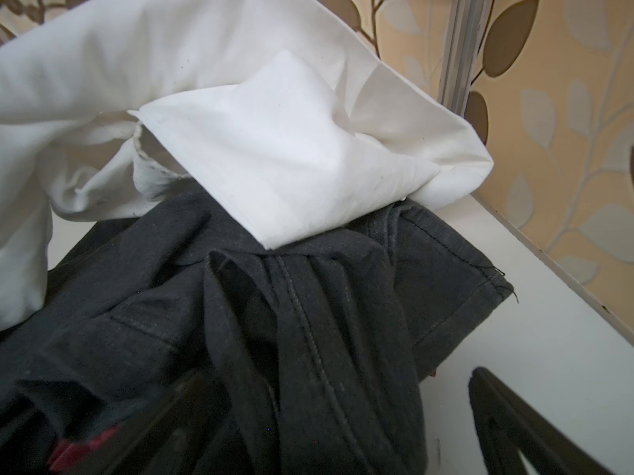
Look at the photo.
State how much farther from the camera the surface at 286,177 is than the surface at 532,432.
(A) 0.032 meters
(B) 0.064 meters
(B) 0.064 meters
State how much farther from the camera the surface at 123,216 is than the surface at 125,134.
(A) 0.021 meters
(B) 0.031 meters
(B) 0.031 meters
State how much farther from the camera the surface at 355,193 is than the surface at 195,420.
(A) 0.042 meters
(B) 0.029 meters
(A) 0.042 meters
Where along the depth axis is the surface at 488,393, counting from the camera?
(A) 0.077 meters
(B) 0.120 meters
(A) 0.077 meters
How far is it from the surface at 355,193 over to the surface at 488,393?
(A) 0.047 meters
(B) 0.025 meters
(C) 0.089 meters
(C) 0.089 meters
Now find how far the surface at 123,216 is from the surface at 125,134.
(A) 0.037 meters
(B) 0.024 meters
(C) 0.016 meters
(D) 0.056 meters
(D) 0.056 meters
Any idea how far the surface at 532,432 is from the surface at 195,420?
(A) 0.020 meters
(B) 0.093 meters
(C) 0.043 meters
(D) 0.009 meters
(B) 0.093 meters
